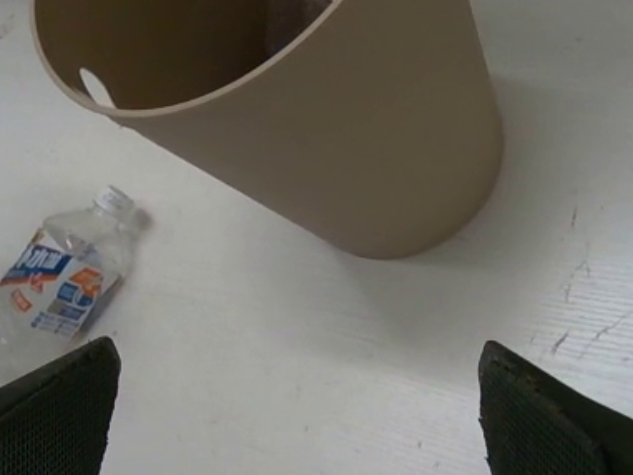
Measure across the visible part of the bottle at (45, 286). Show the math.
Real size ~ 7.6 cm
Endpoints: (15, 264), (91, 321)
Size in the image = sqrt((91 - 15)**2 + (321 - 264)**2) = 95 px
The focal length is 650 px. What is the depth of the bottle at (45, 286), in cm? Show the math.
Distance from the camera = focal length * real size / size in the image = 650 * 7.6 / 95 = 52.0 cm
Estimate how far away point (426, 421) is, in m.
0.421
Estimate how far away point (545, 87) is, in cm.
44.7
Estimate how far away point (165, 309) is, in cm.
53.7
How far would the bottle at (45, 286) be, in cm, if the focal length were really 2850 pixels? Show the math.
Distance from the camera = focal length * real size / size in the image = 2850 * 7.6 / 95 = 228.0 cm
